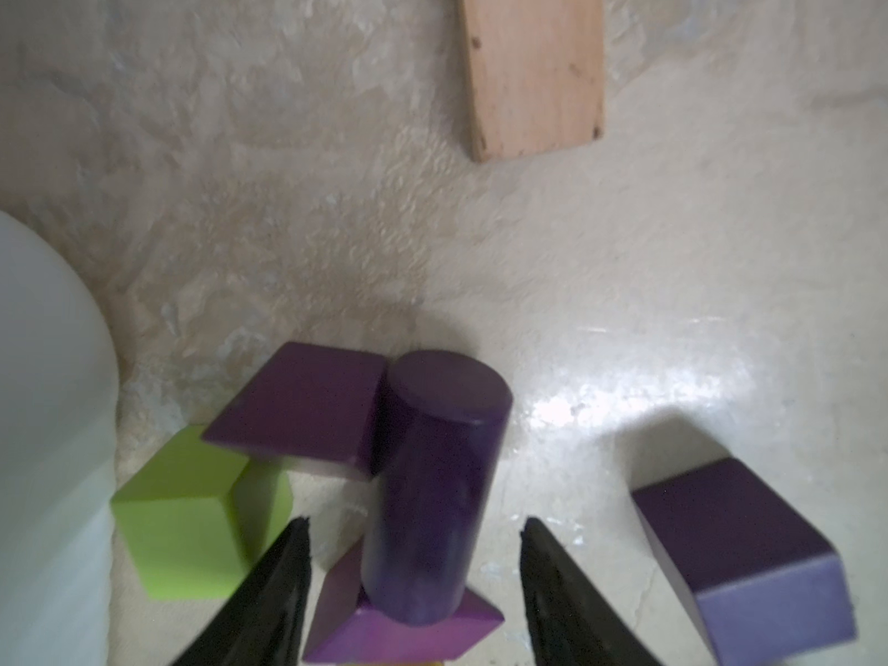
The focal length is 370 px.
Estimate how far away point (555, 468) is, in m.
0.112
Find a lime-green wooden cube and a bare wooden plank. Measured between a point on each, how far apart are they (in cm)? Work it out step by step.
Lime-green wooden cube: pixel (178, 531), depth ≈ 8.8 cm
Bare wooden plank: pixel (533, 74), depth ≈ 6.9 cm
Gap across the image ≈ 11.8 cm
Depth gap = 8.8 − 6.9 = 1.9 cm
Total distance = √(gap across the image² + depth gap²) = √(11.8² + 1.9²) = 12.0 cm
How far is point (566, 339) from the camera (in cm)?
9.9
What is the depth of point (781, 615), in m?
0.085
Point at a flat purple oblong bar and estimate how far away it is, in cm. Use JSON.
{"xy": [300, 404], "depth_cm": 7.7}
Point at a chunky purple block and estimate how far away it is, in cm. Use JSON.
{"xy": [737, 548], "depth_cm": 8.8}
